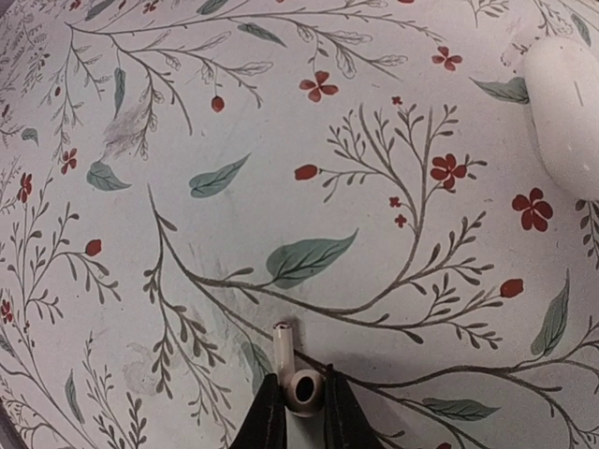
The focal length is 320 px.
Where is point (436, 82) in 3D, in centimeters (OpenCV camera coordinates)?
(5.3, -5.4, 10.8)

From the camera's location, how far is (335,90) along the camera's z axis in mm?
115

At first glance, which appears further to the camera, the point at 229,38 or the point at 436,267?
the point at 229,38

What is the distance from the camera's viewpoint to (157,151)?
125 mm

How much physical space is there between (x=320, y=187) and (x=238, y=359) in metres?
0.067

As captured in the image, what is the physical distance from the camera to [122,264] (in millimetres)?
119

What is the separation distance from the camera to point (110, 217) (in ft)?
0.407

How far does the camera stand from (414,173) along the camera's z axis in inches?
4.10

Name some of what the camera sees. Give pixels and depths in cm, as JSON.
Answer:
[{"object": "white oval pod", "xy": [565, 103], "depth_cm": 7.6}, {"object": "loose earbud", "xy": [300, 385], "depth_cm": 8.5}]

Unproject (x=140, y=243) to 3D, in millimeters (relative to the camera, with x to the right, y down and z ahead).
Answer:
(-65, 9, 119)

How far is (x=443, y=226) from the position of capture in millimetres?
99

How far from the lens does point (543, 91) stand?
84mm

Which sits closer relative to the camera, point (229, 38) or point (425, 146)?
point (425, 146)

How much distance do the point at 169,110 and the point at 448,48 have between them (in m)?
0.123

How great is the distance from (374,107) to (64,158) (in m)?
0.158

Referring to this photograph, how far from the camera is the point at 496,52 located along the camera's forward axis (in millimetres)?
105

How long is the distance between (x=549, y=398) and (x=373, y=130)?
12.1 centimetres
